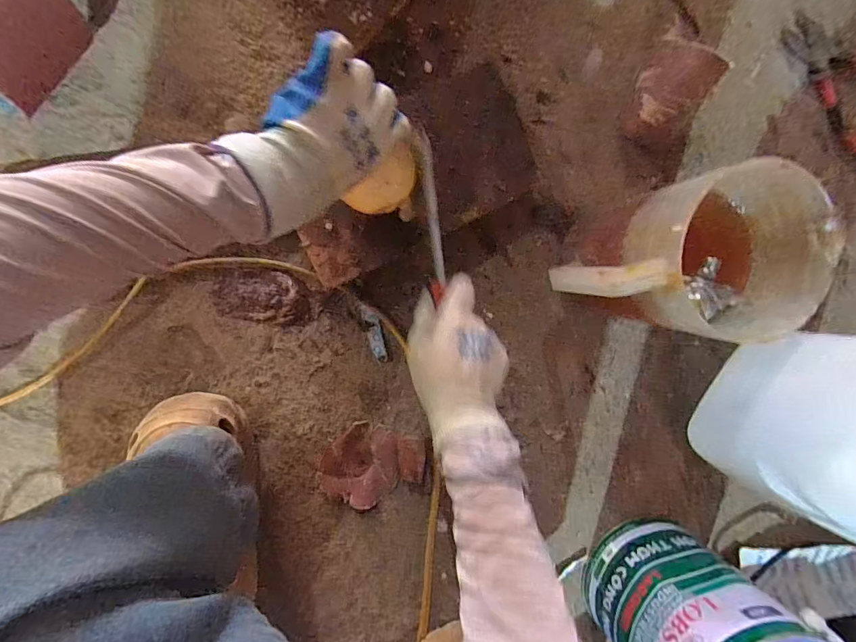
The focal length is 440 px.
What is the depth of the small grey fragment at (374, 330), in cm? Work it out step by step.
Opposite edges: (367, 306), (381, 362)
True size ≈ 6.5 cm
Size in the image = √((381 − 367)² + (362 − 306)²) = 58 px
Distance = focal length × true size / size in the image = 440 × 6.5 / 58 = 49.3 cm
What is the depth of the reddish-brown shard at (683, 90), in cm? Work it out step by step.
Opposite edges: (704, 44), (630, 138)
True size ≈ 13.6 cm
Size in the image = √((704 − 630)² + (138 − 44)²) = 120 px
Distance = focal length × true size / size in the image = 440 × 13.6 / 120 = 49.9 cm
